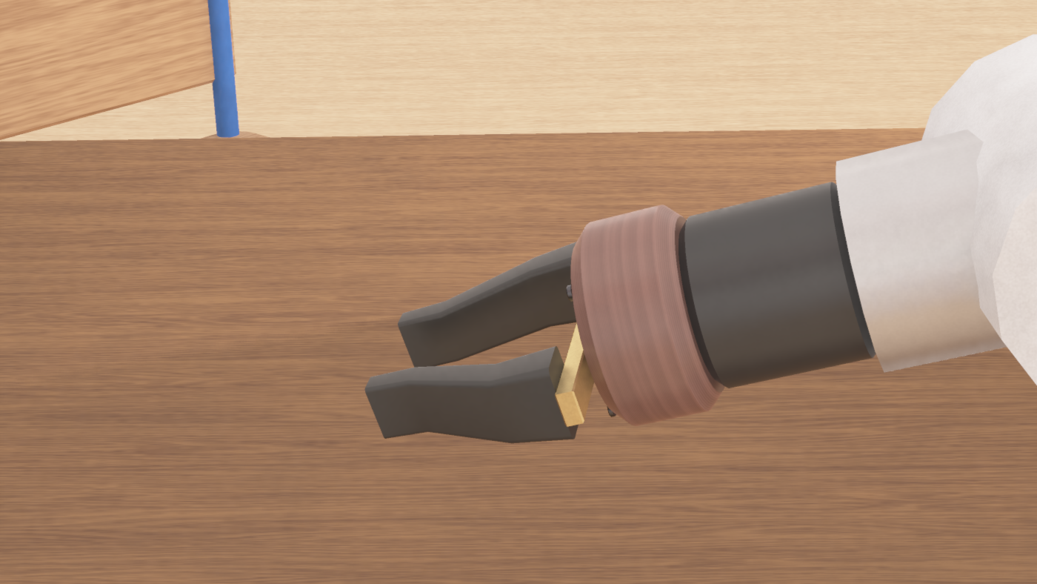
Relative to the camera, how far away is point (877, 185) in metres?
0.496

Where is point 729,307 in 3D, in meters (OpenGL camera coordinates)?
(0.063, -0.005, -0.506)

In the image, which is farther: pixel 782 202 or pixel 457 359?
pixel 457 359

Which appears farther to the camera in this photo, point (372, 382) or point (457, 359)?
point (457, 359)

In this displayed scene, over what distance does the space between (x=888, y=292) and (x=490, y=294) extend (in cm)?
14.5

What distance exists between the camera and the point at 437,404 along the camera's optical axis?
527 millimetres

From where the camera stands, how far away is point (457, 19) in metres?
4.647

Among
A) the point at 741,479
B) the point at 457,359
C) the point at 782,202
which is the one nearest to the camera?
the point at 782,202

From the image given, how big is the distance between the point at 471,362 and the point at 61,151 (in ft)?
1.801

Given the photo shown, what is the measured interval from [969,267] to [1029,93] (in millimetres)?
55

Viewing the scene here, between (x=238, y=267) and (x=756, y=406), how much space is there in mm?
389

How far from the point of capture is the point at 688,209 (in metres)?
1.229

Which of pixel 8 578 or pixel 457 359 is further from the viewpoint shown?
pixel 8 578

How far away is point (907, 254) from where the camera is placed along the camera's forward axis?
48.5 cm

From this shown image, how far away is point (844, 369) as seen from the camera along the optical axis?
97.4cm

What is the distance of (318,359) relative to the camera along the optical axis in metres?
1.001

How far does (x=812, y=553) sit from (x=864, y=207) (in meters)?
0.333

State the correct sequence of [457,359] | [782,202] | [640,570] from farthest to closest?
1. [640,570]
2. [457,359]
3. [782,202]

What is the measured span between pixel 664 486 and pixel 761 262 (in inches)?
14.29

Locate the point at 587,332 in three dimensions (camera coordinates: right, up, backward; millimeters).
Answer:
(21, -12, -513)

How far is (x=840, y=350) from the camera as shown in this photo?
508 mm

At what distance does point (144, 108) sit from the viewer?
3.895 metres

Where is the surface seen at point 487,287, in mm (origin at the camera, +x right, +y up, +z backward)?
(-11, 2, -580)
